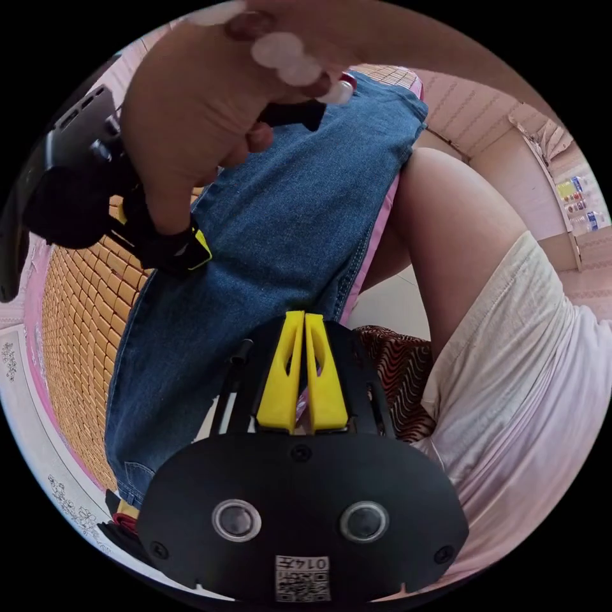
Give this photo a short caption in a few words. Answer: Handling blue denim with yellow-tipped grippers
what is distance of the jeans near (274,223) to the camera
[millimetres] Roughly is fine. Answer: 188 millimeters
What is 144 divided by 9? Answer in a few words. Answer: It is 16
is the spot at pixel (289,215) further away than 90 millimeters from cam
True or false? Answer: true
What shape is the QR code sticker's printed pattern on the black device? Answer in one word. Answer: Square
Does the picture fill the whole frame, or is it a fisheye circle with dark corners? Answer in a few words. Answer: A fisheye circle with dark corners
